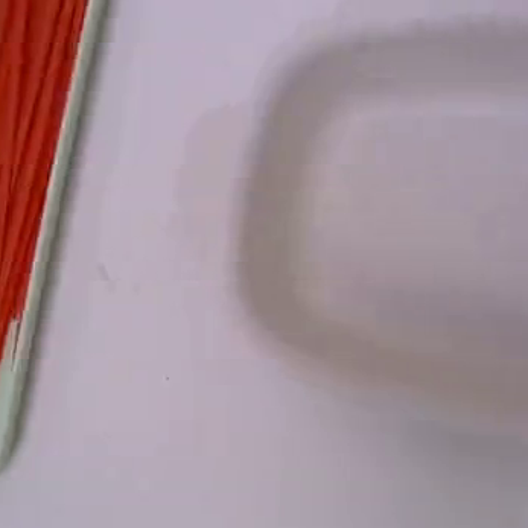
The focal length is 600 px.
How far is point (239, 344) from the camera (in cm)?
27.9
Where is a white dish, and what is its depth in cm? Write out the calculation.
Position in the image: (483, 236)
Opposite edges: (485, 404), (499, 27)
Span in pixels = √((499 - 485)² + (404 - 27)²) = 377 px
Real span ≈ 15.4 cm
Distance from the camera = focal length × real span / span in pixels = 600 × 15.4 / 377 = 24.5 cm
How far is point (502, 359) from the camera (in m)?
0.24
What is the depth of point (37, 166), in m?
0.31
